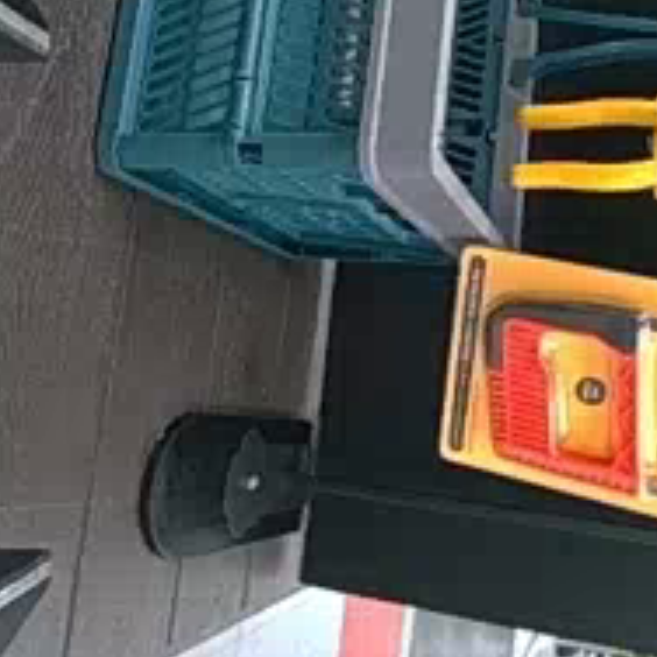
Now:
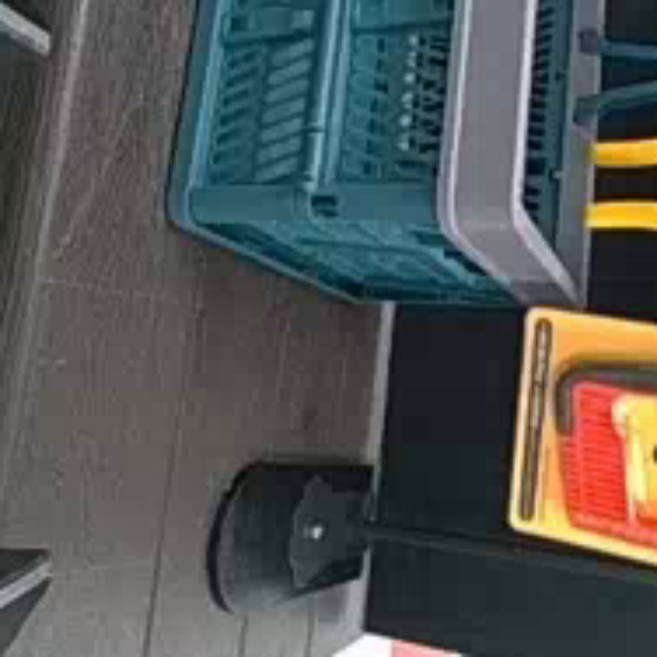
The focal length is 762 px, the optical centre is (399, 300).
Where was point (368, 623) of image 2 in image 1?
[307, 575]
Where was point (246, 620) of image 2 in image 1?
[179, 565]
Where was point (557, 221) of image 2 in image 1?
[491, 181]
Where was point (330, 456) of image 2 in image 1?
[267, 410]
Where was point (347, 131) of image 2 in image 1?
[276, 80]
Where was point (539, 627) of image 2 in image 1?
[470, 575]
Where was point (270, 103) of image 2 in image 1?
[202, 51]
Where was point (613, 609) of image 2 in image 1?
[539, 557]
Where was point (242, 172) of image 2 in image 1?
[173, 120]
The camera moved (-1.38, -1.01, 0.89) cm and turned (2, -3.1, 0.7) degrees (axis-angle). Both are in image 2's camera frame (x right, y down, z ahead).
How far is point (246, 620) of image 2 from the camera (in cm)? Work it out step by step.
In image 1: (179, 565)
Lens distortion: small
Without the rotation = (179, 565) rotated by (-2, 3.1, -0.7) degrees = (224, 594)
Disparity in y = 594 - 620 = -26 px
Pixels from centre = 594 - 300 = 294 px
Depth = (focal length * move down - pixels from centre * move ahead) / disparity = (762 * (-1.01) - 294 * 0.89) / (-26) = (-769.62 - 261.66) / (-26) = -1031.28 / (-26) = 39.7 cm
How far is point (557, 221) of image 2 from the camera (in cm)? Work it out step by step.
In image 1: (491, 181)
Lens distortion: small
Without the rotation = (491, 181) rotated by (-2, 3.1, -0.7) degrees = (531, 206)
Disparity in x = 531 - 557 = -26 px
Pixels from centre = 531 - 399 = 132 px
Depth = (focal length * move right - pixels from centre * move ahead) / disparity = (762 * (-1.38) - 132 * 0.89) / (-26) = (-1051.56 - 117.48) / (-26) = -1169.04 / (-26) = 45.0 cm
